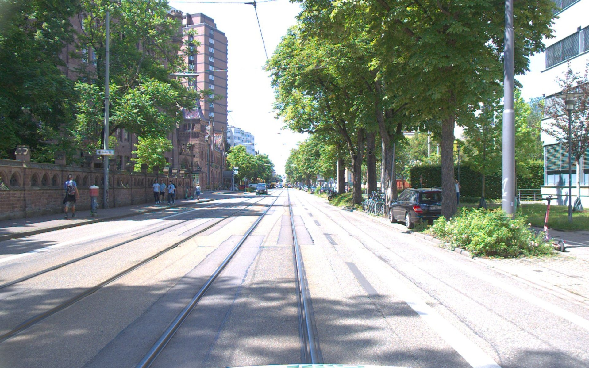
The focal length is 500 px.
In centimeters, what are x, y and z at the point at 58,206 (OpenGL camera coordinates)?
(-1138, -114, -2341)

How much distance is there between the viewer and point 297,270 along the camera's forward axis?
29.0 feet

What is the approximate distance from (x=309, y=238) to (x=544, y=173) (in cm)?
2521

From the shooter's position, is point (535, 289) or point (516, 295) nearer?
point (516, 295)

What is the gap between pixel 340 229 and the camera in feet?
55.1

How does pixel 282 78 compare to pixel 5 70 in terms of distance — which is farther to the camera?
pixel 282 78

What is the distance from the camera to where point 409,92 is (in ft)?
60.8

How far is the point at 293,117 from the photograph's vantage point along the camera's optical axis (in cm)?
3869

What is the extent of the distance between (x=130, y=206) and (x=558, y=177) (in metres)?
28.2

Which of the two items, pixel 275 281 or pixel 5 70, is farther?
pixel 5 70

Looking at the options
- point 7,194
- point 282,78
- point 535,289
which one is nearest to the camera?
point 535,289

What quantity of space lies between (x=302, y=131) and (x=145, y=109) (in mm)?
14431

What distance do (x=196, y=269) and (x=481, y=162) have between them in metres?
21.2

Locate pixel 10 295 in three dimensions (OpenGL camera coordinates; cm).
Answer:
(-399, -151, -684)

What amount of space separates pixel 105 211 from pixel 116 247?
54.1 feet

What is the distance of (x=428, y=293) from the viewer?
280 inches

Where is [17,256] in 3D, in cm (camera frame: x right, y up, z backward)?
(-612, -155, -1075)

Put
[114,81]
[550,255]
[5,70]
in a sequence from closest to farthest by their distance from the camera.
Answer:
[550,255] → [5,70] → [114,81]

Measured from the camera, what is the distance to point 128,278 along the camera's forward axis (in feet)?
26.3

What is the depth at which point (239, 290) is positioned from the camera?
23.4ft

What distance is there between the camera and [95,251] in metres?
11.5

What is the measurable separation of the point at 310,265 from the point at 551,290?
13.4 ft

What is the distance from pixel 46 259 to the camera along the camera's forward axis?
1025cm
